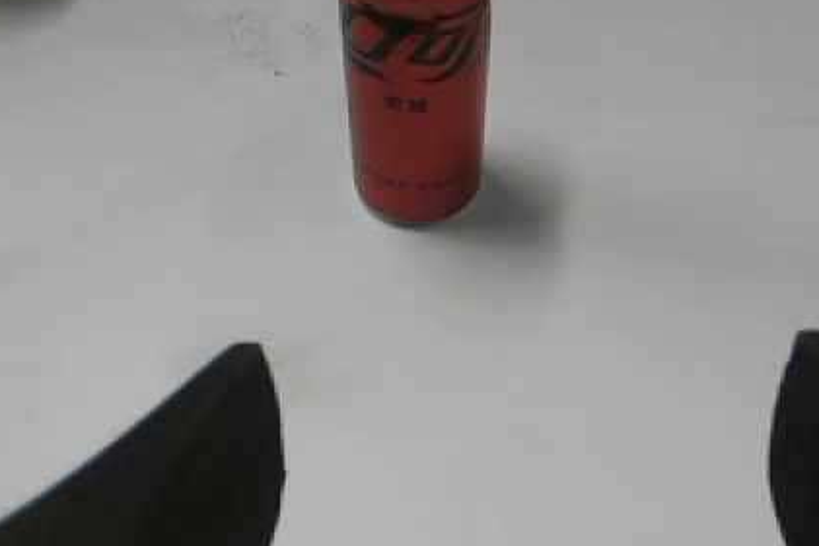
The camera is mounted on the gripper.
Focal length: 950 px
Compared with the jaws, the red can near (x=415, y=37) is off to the left.
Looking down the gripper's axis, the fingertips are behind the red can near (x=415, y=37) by 21 cm.
